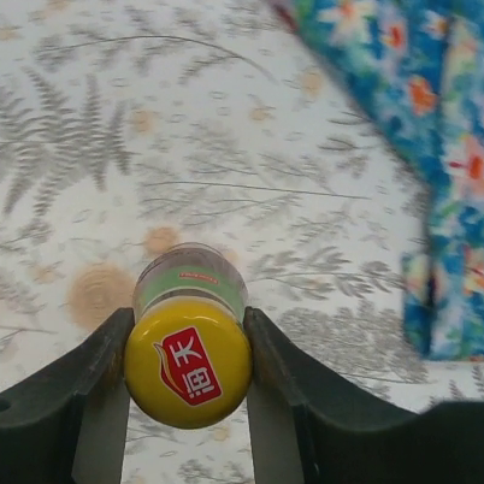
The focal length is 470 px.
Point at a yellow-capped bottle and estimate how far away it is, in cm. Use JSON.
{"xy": [187, 358], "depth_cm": 11.6}
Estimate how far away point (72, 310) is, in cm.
31.7
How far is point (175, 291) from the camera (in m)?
0.13
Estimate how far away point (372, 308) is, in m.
0.32
